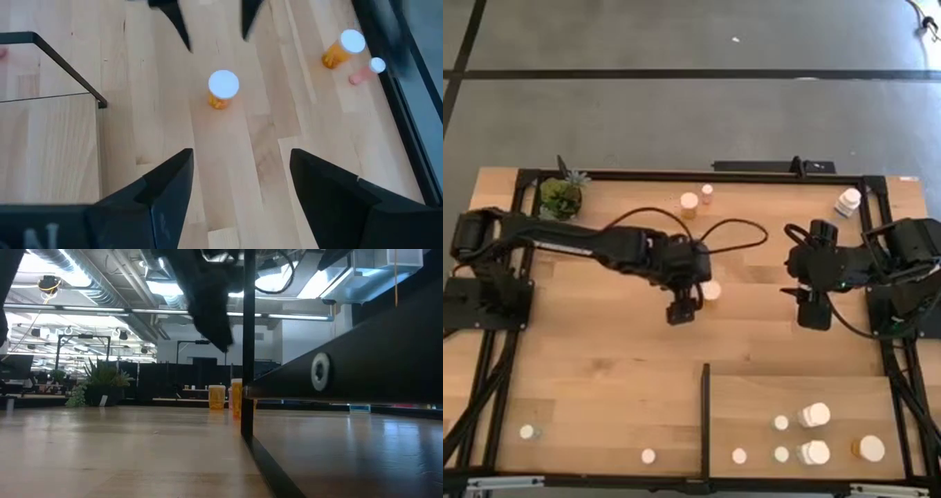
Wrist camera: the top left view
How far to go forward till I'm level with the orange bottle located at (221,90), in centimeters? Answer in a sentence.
Counting only the direction the gripper points, the orange bottle located at (221,90) is ahead of the jaw tips by 22.7 cm.

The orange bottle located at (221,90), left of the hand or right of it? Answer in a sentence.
To line up with the orange bottle located at (221,90), the gripper must shift left.

